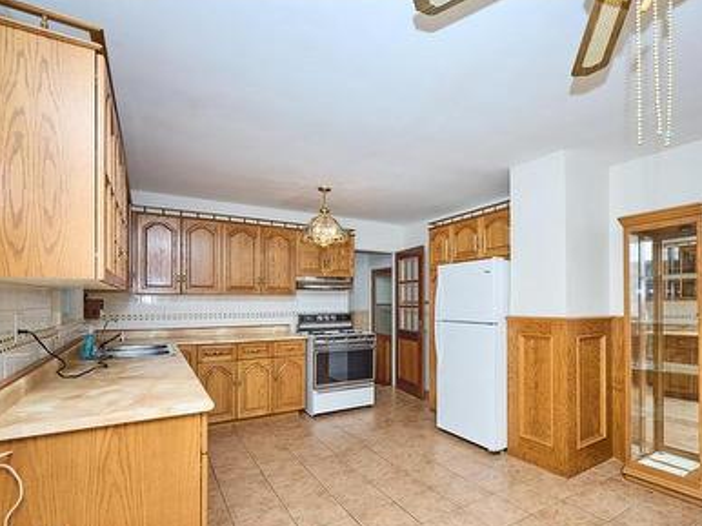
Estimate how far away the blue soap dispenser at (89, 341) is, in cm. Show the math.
Endpoints: (88, 327), (88, 360)
Actual span ≈ 20.9 cm
Apparent span = 360 − 327 = 33 px
Focal length ≈ 390 px
Distance from the camera = focal length × actual span / apparent span = 390 × 20.9 / 33 = 247.0 cm
